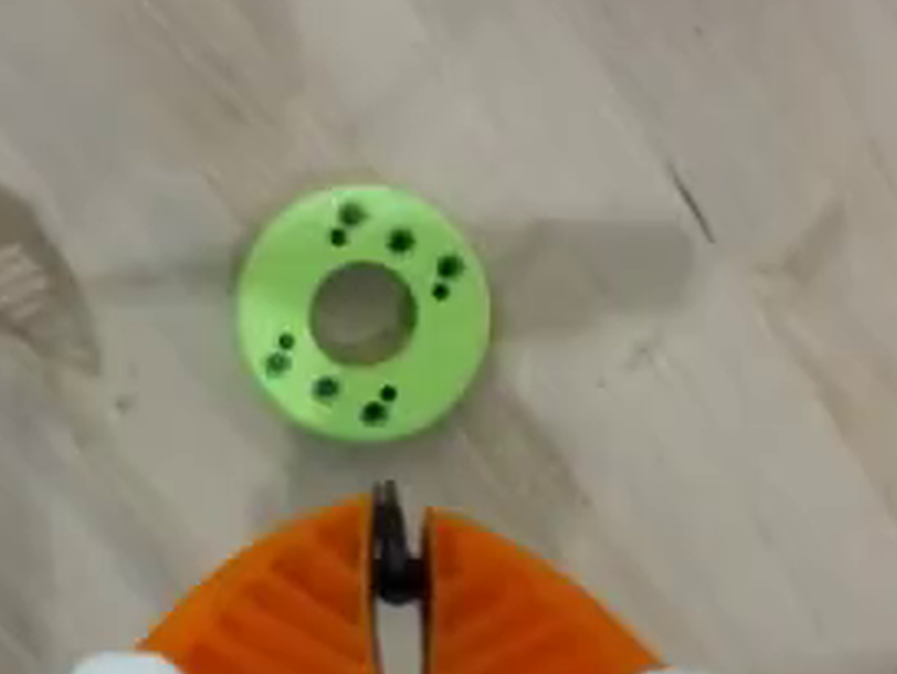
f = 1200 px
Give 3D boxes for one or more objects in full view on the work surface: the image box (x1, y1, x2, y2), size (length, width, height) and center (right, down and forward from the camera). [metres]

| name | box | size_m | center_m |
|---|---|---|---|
| green round plastic disc | [237, 184, 490, 441] | [0.086, 0.085, 0.020] | [-0.031, -0.008, 0.430] |

